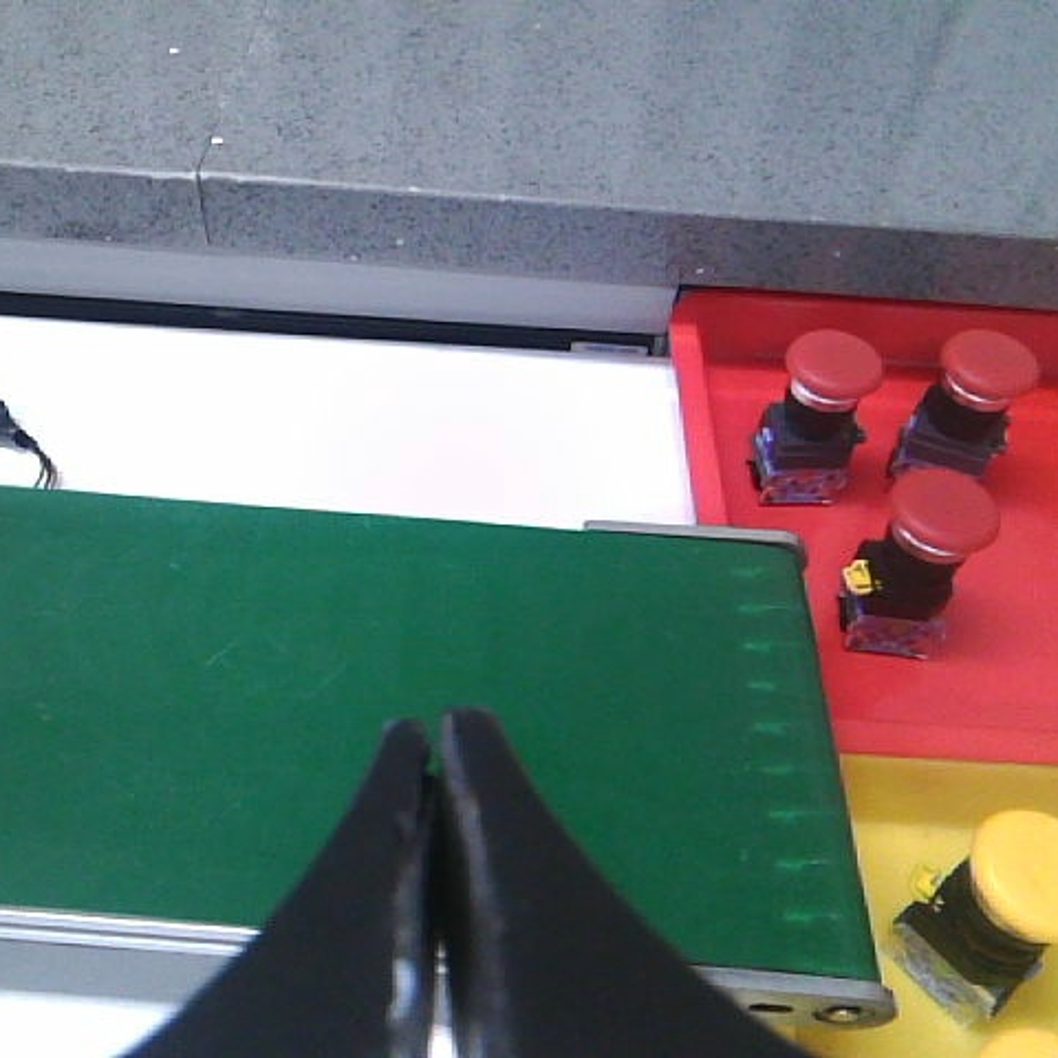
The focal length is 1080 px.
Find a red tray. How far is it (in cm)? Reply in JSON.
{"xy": [1030, 684], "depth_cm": 42.9}
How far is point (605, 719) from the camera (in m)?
0.34
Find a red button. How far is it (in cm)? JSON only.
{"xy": [946, 519], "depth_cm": 38.7}
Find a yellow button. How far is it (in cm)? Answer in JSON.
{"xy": [1043, 882], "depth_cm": 30.1}
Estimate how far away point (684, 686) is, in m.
0.35
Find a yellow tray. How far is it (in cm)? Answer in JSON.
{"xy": [915, 810], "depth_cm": 38.6}
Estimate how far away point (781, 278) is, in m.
0.50
